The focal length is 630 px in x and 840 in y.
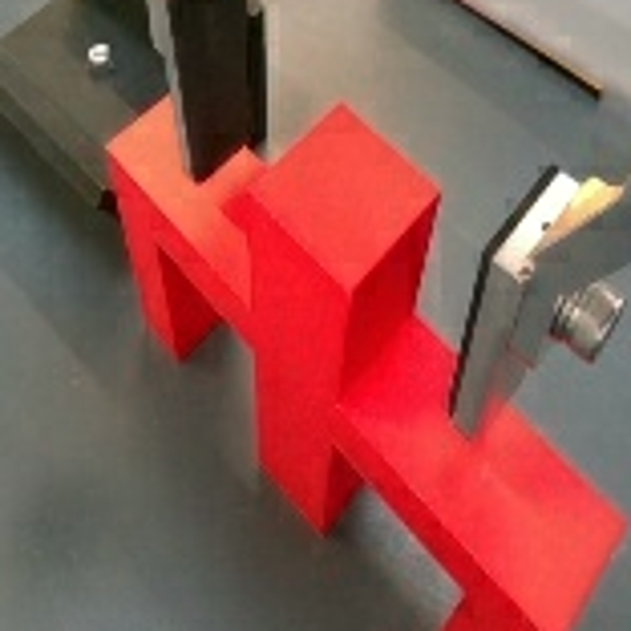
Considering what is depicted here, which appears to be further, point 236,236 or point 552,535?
point 236,236

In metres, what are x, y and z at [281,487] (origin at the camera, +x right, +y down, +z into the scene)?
(-0.012, 0.044, 0.212)

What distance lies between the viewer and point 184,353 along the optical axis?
0.770ft

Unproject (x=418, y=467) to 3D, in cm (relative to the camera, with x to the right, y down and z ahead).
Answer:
(2.6, 2.9, 15.9)

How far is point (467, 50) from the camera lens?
0.322m

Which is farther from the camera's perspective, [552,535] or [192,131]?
[192,131]

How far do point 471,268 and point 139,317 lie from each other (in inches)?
5.25

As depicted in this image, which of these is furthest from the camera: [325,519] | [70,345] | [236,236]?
[70,345]

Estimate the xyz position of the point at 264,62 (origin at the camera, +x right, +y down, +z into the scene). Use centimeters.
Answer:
(-2.1, -7.6, 26.3)

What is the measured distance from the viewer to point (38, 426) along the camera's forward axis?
0.220 metres

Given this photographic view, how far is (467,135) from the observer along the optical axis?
29.5 cm

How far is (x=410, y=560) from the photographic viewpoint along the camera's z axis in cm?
20.5

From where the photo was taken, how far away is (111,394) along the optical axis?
228 millimetres

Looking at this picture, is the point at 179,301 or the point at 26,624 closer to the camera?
the point at 26,624

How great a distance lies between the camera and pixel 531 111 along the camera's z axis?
0.999 feet

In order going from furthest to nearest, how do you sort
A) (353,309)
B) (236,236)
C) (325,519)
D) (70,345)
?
(70,345)
(325,519)
(236,236)
(353,309)

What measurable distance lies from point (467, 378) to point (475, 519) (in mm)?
25

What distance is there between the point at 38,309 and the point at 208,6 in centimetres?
12.8

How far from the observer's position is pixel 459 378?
0.153 metres

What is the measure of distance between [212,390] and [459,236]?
0.114 metres

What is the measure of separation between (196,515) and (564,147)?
20.6 cm

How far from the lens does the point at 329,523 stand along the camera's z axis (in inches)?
8.11

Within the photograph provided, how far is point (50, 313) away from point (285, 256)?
141 mm
